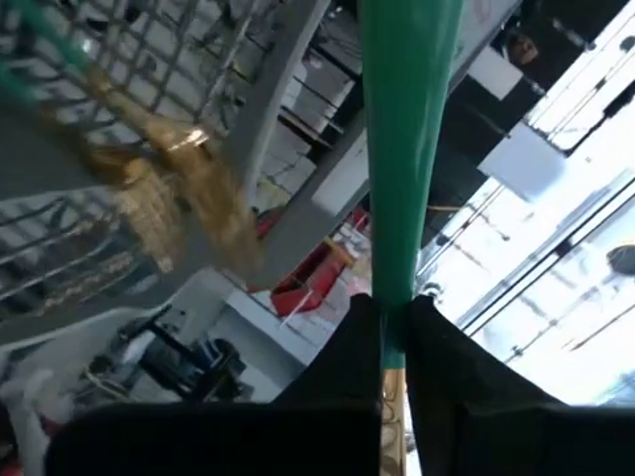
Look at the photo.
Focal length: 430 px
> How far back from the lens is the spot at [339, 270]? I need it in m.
3.715 metres
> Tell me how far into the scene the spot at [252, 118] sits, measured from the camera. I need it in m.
0.161 metres
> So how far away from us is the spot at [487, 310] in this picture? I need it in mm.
3243 millimetres
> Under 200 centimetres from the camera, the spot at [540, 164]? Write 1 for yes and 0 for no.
0
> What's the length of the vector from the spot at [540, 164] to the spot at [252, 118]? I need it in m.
2.948 metres
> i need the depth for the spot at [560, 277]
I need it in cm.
296.0 centimetres
